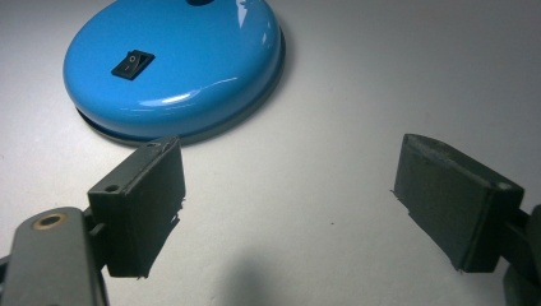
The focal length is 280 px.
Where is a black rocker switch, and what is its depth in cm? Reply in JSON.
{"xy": [138, 60], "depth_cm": 15.6}
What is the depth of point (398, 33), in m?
0.19
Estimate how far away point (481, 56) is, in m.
0.17
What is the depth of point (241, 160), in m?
0.15
